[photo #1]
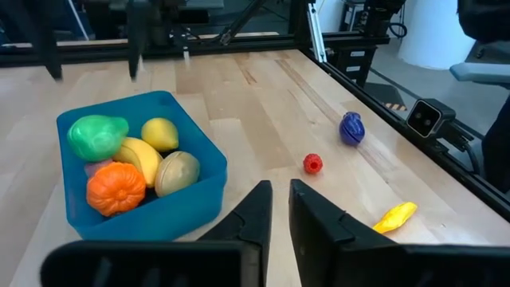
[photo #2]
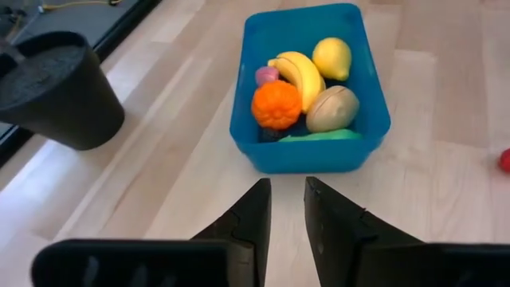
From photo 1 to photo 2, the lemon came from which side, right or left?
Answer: left
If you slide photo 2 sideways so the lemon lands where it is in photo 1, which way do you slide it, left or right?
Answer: left
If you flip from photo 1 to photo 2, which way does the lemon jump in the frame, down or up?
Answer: up
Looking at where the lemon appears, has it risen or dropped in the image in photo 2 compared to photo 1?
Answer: risen
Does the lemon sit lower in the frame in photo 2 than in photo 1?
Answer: no
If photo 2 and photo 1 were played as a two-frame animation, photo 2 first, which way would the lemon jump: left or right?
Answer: left
